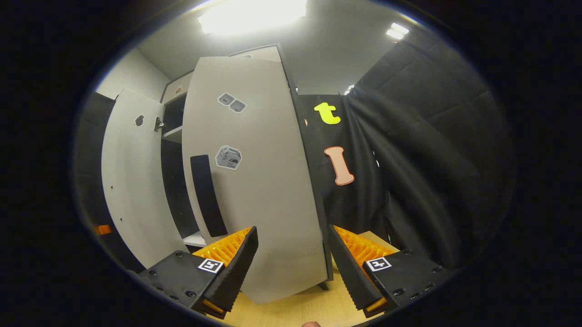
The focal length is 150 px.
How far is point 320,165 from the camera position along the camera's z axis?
984 millimetres

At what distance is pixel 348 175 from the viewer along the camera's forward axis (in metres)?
0.99

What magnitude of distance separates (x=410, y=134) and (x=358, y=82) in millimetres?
745

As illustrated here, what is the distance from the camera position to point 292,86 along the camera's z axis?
13.57 inches

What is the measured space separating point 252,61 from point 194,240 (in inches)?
28.23

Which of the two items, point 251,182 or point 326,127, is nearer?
point 251,182

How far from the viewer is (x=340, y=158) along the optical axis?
1.01m

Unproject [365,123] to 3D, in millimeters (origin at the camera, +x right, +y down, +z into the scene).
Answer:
(610, -409, 1051)

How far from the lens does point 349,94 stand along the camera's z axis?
3.858 ft

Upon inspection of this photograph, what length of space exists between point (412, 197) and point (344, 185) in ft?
1.64

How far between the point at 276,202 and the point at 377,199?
3.130 feet

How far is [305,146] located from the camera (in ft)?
1.09

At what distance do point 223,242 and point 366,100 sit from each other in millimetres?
1318

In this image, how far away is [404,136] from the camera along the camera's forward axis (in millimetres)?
696

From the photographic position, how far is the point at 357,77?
4.073 feet

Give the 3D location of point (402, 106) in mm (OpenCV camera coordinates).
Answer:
(707, -435, 658)

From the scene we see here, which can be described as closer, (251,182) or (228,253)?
(228,253)

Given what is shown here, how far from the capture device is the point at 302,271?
1.006 ft

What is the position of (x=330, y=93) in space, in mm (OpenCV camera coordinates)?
(425, -900, 1362)

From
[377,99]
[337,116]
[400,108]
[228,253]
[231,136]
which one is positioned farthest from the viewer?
[337,116]

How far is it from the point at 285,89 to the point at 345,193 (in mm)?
870

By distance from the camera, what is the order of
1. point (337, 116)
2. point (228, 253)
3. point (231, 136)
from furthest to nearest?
1. point (337, 116)
2. point (231, 136)
3. point (228, 253)

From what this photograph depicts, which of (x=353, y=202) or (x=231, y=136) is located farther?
(x=353, y=202)
